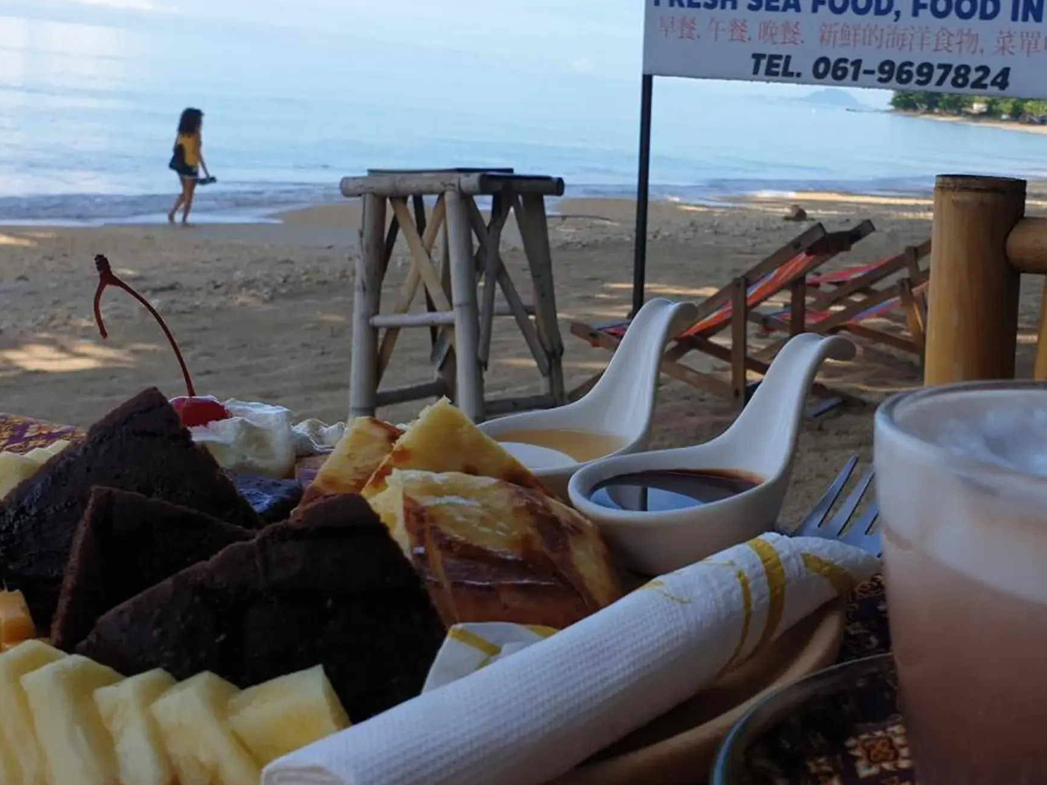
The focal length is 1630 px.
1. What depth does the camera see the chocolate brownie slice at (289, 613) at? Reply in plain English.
Along the camera's viewing axis, the chocolate brownie slice at (289, 613) is 35.3 centimeters out.
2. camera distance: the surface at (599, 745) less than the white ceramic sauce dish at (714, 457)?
yes
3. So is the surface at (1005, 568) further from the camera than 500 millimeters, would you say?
no
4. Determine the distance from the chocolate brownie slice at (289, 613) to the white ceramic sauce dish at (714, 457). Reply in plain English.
From the chocolate brownie slice at (289, 613) to the white ceramic sauce dish at (714, 457) it is 19.8 centimeters.
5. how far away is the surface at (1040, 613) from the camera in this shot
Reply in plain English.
Measured from the camera, the surface at (1040, 613) is 25.7 centimeters away.
